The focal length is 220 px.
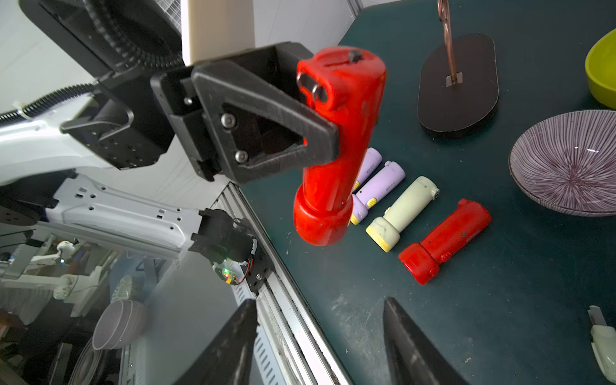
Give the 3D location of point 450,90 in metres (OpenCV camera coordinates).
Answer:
(0.244, -0.163, 0.391)

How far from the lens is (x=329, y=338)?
338 millimetres

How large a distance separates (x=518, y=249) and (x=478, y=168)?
0.116 m

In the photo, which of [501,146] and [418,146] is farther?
[418,146]

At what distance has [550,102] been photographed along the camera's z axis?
12.27 inches

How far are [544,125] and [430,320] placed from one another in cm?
25.9

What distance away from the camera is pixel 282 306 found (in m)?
0.409

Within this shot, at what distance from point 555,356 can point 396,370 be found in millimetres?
259

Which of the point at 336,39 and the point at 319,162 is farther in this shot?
the point at 336,39

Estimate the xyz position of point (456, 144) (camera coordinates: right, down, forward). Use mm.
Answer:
(234, -67, 363)

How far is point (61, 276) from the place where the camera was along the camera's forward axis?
89.4 centimetres

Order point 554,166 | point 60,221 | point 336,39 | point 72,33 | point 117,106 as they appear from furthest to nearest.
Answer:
point 336,39
point 60,221
point 554,166
point 117,106
point 72,33

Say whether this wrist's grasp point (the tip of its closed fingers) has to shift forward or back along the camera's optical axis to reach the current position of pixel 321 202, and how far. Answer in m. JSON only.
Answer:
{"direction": "forward", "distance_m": 0.045}

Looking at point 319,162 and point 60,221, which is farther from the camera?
point 60,221

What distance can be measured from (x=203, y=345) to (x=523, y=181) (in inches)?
24.95

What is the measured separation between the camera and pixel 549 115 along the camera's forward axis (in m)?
0.305

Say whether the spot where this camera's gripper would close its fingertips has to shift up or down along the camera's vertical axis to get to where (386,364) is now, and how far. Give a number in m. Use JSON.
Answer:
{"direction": "down", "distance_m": 0.167}

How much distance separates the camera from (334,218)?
0.150m

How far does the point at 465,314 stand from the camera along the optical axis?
26.3 cm

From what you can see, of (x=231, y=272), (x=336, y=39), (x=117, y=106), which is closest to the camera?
(x=117, y=106)

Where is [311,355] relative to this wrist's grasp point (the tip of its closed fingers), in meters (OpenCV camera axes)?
(-0.008, 0.196, 0.244)

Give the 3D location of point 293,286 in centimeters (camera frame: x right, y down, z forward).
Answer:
(-4.3, 17.9, 41.7)

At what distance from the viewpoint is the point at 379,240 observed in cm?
32.0

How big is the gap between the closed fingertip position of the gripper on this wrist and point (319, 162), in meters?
0.064

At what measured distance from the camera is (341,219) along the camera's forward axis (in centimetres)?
15.3

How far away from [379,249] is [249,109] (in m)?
0.313

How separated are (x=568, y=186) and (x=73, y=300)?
1.544 m
